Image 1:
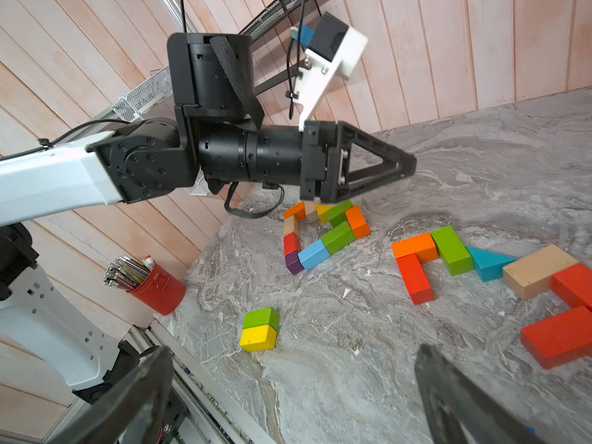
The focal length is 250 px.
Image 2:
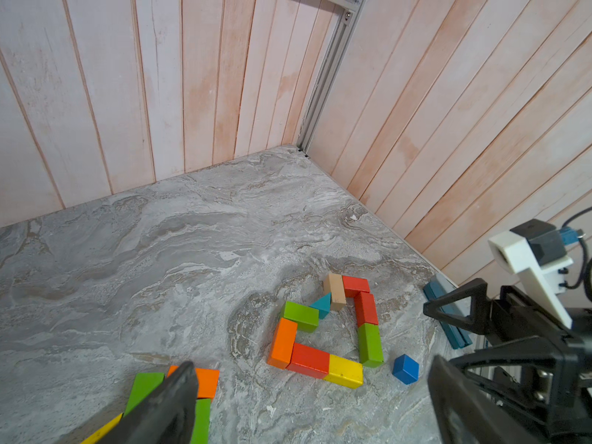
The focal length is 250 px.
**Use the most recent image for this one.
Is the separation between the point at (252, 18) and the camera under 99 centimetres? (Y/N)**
Y.

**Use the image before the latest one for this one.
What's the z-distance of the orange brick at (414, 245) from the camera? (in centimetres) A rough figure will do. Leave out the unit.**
39

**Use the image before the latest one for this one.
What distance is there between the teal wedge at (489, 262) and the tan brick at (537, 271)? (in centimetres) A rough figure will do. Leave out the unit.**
4

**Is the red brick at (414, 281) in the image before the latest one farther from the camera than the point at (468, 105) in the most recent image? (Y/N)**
N.

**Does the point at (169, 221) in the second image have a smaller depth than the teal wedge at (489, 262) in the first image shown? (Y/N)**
N.

